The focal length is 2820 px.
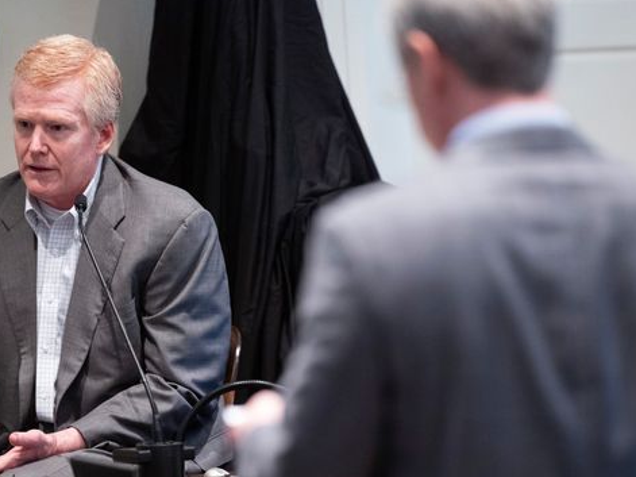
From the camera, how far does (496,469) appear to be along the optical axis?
2.35m

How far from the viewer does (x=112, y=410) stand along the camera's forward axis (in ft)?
16.7

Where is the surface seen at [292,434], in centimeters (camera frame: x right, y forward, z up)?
(-2, 242, -17)

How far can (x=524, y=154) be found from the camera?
7.94 ft

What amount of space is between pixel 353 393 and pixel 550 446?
0.17 m

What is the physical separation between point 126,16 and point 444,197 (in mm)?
5236

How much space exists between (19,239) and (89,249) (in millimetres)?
676

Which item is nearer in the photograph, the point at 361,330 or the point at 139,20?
the point at 361,330

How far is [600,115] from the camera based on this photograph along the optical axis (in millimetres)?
8107

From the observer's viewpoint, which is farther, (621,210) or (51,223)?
(51,223)

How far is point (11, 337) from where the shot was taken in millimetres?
5393

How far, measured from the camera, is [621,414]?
241cm

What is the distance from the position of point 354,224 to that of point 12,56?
510 centimetres

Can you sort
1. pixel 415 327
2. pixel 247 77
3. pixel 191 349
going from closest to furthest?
pixel 415 327 → pixel 191 349 → pixel 247 77

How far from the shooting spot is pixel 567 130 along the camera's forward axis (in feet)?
8.07

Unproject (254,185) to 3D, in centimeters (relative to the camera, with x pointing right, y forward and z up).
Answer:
(-16, 711, 13)

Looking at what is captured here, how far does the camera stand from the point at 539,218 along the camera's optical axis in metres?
2.35

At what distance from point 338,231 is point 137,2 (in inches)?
207

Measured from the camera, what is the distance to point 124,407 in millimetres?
5107

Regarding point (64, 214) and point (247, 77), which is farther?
point (247, 77)

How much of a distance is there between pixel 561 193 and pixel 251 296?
4.71 metres

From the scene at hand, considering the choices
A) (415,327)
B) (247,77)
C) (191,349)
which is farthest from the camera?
(247,77)

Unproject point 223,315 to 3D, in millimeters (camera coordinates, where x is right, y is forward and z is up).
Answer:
(-182, 5433, -148)
